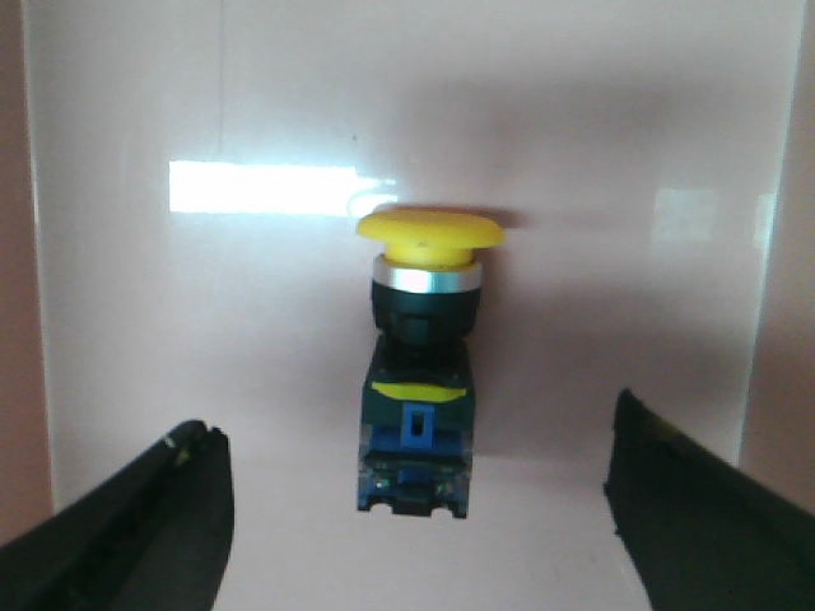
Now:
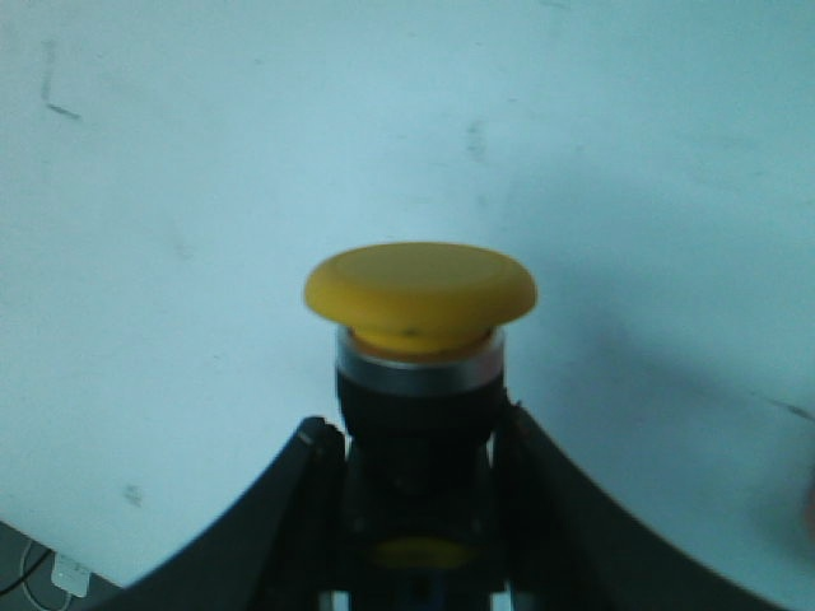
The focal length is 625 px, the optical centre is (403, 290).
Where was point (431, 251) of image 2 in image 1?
moved
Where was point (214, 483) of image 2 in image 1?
out of view
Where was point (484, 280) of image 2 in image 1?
moved
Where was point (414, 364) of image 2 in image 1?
moved
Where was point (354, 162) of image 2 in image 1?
out of view
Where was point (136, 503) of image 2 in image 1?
out of view
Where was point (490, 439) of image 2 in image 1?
on the gripper
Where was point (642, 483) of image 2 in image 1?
out of view
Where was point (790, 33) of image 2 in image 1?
out of view
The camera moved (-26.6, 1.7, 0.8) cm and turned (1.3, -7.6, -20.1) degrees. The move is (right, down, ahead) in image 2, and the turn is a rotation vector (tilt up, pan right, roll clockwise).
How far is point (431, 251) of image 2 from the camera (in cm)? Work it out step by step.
Match in image 1: it moved, so can't triangulate
Depth ≈ 11.4 cm
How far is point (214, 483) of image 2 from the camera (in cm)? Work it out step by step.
Match in image 1: out of view, so can't triangulate
Depth ≈ 27.9 cm
